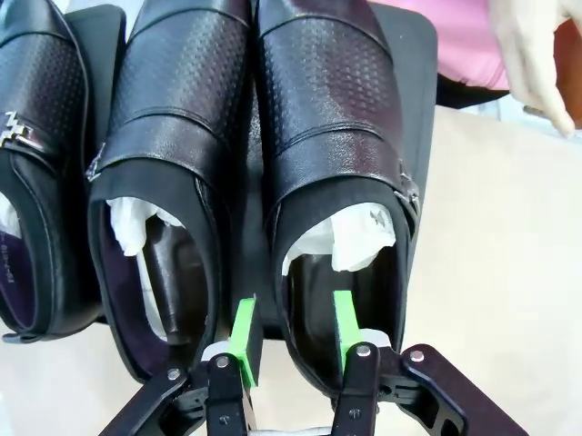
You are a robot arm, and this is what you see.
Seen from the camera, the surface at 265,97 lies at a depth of 163 mm.
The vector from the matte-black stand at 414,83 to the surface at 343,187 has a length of 129 mm.
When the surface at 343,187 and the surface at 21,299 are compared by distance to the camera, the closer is the surface at 343,187.
